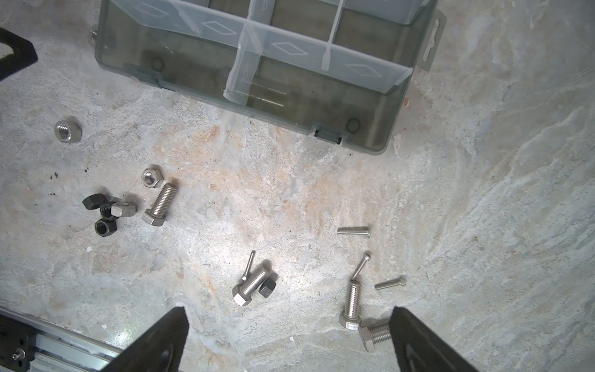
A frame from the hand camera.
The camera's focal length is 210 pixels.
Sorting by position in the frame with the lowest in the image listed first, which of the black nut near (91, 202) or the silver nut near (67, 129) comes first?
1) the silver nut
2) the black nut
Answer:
2
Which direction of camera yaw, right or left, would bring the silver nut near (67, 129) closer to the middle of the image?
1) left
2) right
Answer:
1
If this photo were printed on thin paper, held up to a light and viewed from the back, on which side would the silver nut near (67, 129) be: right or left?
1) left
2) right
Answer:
2
